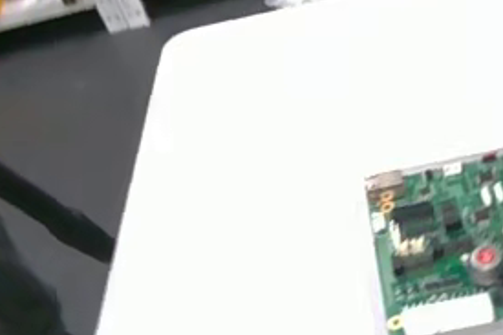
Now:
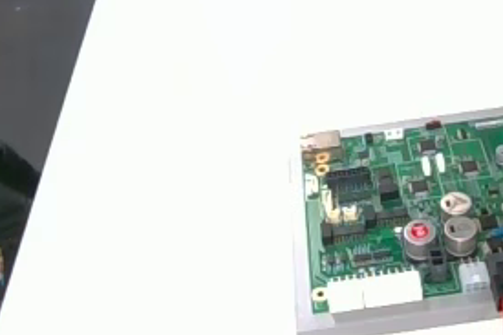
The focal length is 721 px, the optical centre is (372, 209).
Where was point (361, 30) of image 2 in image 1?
[409, 77]
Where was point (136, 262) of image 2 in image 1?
[213, 310]
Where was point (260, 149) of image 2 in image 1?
[322, 196]
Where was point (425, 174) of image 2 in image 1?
[485, 204]
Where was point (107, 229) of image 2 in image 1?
[183, 281]
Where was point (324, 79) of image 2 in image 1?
[378, 126]
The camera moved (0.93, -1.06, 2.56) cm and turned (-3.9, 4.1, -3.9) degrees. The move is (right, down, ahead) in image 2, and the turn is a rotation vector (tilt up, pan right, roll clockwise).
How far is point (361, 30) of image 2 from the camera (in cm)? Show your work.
Match in image 1: (409, 77)
Lens distortion: small
Corrected for the turn = (409, 77) rotated by (3.9, -4.1, 3.9) degrees = (368, 27)
Parallax in x = 368 − 361 = 7 px, too small to triangulate
Depth ≈ 85.9 cm
